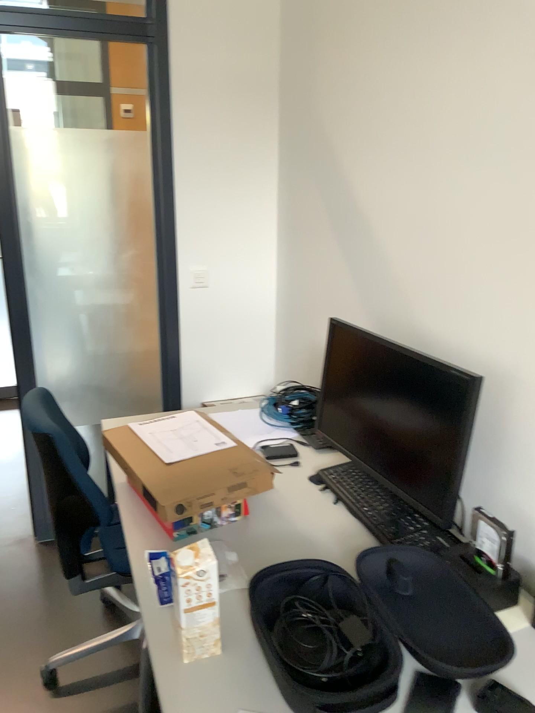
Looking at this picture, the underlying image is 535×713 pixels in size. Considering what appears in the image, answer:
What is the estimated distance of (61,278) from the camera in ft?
7.95

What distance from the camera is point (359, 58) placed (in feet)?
5.82

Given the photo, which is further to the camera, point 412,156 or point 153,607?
point 412,156

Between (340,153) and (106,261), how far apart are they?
3.56 ft

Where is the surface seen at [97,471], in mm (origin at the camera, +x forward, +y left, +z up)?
(2092, 597, -432)

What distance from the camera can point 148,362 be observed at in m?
2.65

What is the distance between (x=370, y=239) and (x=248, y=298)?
900mm

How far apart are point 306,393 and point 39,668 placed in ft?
4.30

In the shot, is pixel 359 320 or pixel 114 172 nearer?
pixel 359 320

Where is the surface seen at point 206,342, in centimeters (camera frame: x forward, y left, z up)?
(260, 26, 3)

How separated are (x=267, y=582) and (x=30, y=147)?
1856 mm

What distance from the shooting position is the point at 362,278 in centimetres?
188

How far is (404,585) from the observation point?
1220 mm

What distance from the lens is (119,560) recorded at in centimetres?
175

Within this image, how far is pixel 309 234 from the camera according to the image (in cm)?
223

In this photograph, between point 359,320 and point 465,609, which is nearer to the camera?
point 465,609

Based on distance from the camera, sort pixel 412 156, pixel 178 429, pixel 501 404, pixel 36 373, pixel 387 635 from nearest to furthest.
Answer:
pixel 387 635
pixel 501 404
pixel 412 156
pixel 178 429
pixel 36 373

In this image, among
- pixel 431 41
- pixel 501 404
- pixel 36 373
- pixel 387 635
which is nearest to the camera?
pixel 387 635

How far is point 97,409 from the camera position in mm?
2627

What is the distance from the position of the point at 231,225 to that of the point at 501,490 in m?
1.57

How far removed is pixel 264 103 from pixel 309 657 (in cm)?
206

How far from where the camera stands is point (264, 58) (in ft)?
7.68

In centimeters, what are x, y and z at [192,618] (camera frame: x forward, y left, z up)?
(107, 13, -49)
